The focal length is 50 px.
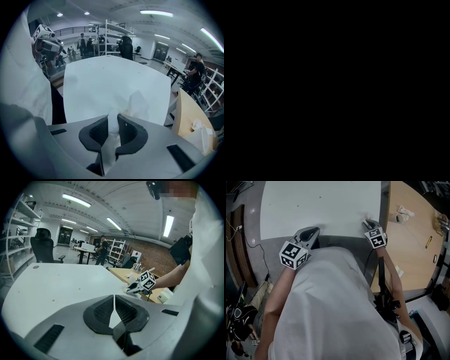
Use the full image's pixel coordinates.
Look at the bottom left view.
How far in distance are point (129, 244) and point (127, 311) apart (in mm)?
4278

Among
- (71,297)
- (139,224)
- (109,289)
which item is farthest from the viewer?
(139,224)

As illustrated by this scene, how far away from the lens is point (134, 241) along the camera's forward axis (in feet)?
11.259

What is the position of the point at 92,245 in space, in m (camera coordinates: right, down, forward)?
(-0.798, -0.943, 1.894)

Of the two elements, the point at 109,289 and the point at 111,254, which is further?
the point at 111,254

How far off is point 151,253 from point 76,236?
7.073 m

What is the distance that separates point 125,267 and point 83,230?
6.032 meters

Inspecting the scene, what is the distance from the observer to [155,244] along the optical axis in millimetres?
2621

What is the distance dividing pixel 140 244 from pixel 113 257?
2153 millimetres

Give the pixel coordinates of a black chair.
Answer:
[43,245]

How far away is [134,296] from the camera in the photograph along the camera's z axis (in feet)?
1.134

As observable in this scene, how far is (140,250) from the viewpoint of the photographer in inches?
126.91

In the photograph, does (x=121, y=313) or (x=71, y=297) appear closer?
(x=121, y=313)

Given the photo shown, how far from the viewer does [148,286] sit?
0.825 ft

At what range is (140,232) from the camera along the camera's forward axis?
280.9 cm

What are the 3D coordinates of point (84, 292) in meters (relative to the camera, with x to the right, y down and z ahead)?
(-0.149, 0.117, 0.243)

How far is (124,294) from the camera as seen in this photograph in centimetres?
33.1

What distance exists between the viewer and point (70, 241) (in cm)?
444.4
